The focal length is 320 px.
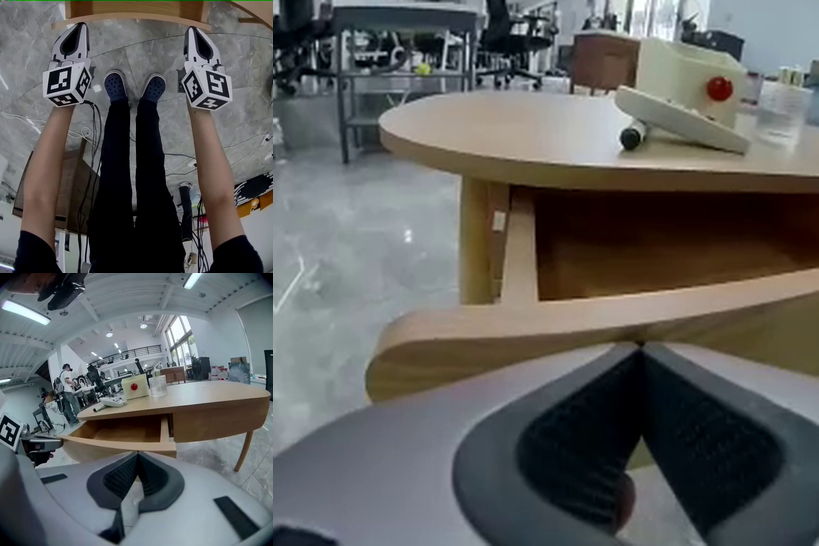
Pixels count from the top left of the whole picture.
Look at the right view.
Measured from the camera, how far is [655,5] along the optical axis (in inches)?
165.32

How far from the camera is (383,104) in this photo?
5.416 feet

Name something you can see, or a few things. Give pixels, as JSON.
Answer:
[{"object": "coffee table", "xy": [579, 145]}]

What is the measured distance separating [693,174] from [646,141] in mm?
81

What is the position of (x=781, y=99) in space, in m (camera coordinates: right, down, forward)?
(0.274, -0.197, 0.281)

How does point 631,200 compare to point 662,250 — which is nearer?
point 662,250

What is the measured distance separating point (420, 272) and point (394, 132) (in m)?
0.686

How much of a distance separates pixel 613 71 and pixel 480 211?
1995mm

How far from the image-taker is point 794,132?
295 millimetres

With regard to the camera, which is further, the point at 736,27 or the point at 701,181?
the point at 736,27

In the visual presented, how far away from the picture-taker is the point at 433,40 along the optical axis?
3.356 metres

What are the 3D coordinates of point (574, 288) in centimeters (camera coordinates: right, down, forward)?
(2.2, 1.3, 25.5)

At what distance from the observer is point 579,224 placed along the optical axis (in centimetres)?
33.2

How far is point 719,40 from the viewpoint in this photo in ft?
8.213

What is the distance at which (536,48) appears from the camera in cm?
242.3

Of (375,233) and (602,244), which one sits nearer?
(602,244)

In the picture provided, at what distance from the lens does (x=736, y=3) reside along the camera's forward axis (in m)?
2.640

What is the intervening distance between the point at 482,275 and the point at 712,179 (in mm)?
210
